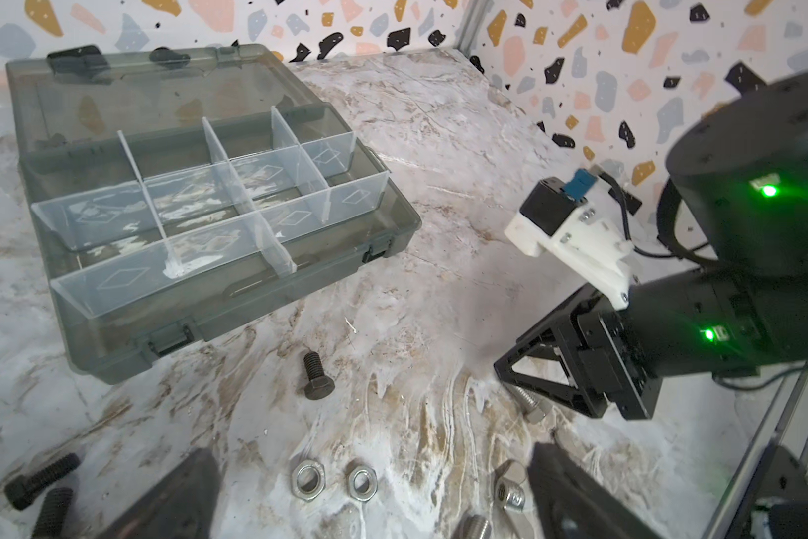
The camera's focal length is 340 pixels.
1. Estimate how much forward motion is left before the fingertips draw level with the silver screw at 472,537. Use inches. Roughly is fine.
Around 3 in to go.
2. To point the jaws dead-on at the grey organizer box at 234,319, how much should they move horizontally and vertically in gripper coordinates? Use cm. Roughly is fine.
It's 12 cm to the left and 7 cm down.
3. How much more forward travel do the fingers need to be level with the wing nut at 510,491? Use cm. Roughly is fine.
About 10 cm along the axis.
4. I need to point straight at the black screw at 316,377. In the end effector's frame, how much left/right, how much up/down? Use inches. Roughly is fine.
To line the gripper up with the black screw at 316,377 in its own frame, it should move 2 in to the left and 4 in down.
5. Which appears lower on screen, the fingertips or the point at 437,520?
In the picture, the point at 437,520 appears lower than the fingertips.
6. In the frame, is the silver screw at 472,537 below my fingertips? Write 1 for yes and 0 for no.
1.
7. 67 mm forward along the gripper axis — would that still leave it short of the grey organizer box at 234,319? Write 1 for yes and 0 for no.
1
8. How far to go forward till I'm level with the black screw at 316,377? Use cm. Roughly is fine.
About 15 cm.
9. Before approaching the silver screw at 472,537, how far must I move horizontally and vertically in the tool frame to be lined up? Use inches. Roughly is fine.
The sideways and vertical offset from the gripper's axis to the silver screw at 472,537 is 3 in to the right and 7 in down.
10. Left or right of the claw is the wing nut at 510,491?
right
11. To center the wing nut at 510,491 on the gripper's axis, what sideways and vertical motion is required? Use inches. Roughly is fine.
The sideways and vertical offset from the gripper's axis to the wing nut at 510,491 is 4 in to the right and 7 in down.
